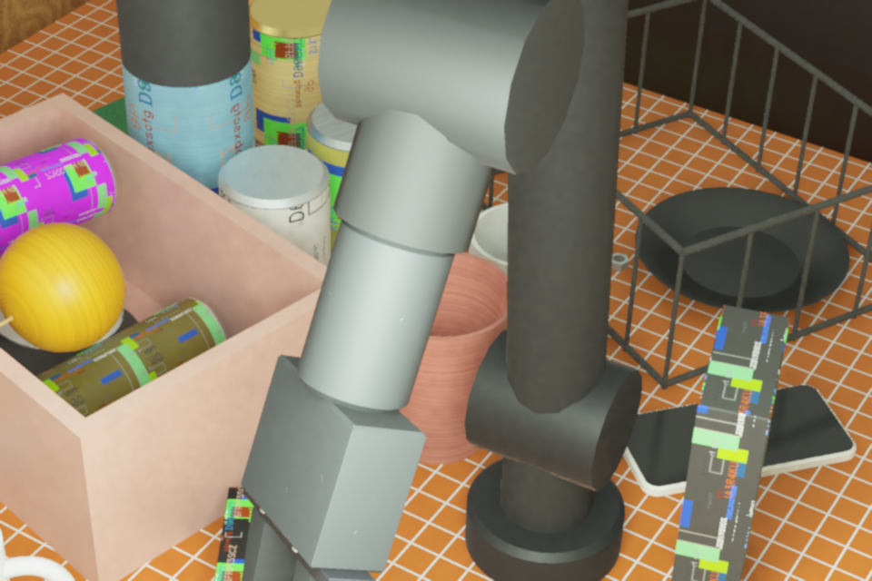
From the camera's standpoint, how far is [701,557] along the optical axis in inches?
38.28

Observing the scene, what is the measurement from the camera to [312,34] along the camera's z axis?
1.34 m

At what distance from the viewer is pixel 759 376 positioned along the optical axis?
36.61 inches

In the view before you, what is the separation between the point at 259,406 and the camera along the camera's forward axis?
1.06 meters

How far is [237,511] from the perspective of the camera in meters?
1.05

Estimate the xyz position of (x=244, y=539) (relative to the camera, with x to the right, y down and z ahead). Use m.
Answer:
(-0.111, 0.144, 1.028)

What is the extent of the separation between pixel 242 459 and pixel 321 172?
218 millimetres

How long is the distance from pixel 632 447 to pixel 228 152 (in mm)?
344

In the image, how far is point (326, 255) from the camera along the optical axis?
47.63 inches

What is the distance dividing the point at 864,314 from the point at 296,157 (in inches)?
16.33

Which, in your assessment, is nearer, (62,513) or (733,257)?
(62,513)

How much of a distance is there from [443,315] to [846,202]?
39.6 centimetres

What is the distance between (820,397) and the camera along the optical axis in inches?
46.11

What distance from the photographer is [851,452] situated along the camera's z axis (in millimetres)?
1131

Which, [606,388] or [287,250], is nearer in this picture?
[606,388]

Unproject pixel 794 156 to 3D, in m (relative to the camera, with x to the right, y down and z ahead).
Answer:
(0.286, -0.107, 1.416)

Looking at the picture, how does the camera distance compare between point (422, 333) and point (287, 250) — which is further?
point (287, 250)
